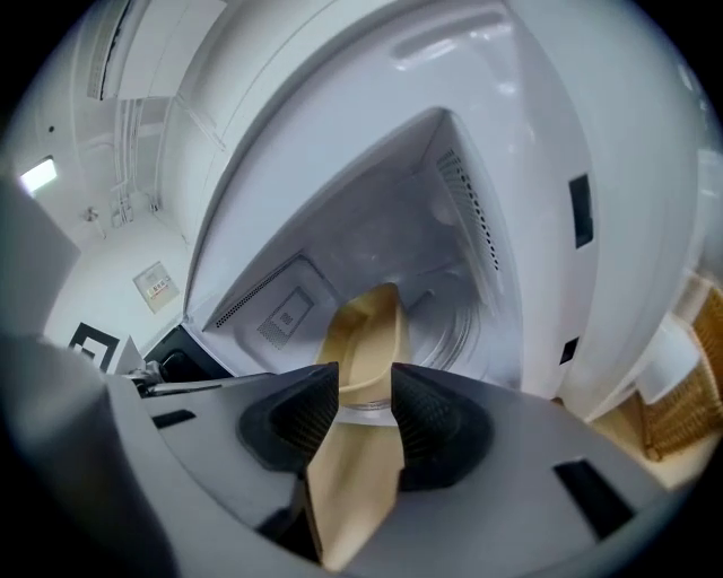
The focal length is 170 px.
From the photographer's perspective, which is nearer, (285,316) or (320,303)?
(285,316)

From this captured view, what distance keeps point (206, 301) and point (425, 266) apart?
341 mm

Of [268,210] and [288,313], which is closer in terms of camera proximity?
[268,210]

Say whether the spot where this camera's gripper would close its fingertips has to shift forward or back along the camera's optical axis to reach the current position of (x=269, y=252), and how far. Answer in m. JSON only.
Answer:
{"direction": "back", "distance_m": 0.034}

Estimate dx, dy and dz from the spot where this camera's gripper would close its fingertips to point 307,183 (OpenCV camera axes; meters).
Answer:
(-0.010, -0.085, -0.059)

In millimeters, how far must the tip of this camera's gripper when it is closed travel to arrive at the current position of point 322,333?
258

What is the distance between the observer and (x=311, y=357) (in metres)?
0.301

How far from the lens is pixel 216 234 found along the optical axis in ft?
0.218

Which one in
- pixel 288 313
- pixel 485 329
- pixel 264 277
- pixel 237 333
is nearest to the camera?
pixel 485 329

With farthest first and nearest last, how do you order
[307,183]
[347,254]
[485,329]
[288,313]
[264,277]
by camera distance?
1. [347,254]
2. [288,313]
3. [264,277]
4. [485,329]
5. [307,183]

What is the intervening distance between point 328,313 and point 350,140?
37.5cm

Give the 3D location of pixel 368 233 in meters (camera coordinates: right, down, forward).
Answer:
(0.011, -0.103, 0.331)

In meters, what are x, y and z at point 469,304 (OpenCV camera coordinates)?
(0.142, 0.026, 0.209)

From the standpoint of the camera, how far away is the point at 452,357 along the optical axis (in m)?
0.166

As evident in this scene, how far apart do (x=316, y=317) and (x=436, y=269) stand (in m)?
0.274

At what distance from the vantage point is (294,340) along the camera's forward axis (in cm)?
30.8

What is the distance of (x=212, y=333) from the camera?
17.5 centimetres

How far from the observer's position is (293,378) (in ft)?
0.242

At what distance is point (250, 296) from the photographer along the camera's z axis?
24.6 centimetres

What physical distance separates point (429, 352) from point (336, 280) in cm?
28.2

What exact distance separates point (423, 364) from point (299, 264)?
0.316 meters

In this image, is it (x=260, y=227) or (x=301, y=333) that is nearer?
(x=260, y=227)

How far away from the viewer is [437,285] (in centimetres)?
28.4

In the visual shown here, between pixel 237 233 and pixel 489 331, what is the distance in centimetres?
22.7

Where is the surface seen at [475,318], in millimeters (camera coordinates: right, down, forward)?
(136, 41, 186)

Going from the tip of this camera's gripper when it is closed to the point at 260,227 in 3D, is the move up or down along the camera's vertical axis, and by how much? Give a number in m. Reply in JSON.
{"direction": "up", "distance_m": 0.076}

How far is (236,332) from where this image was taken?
20.8cm
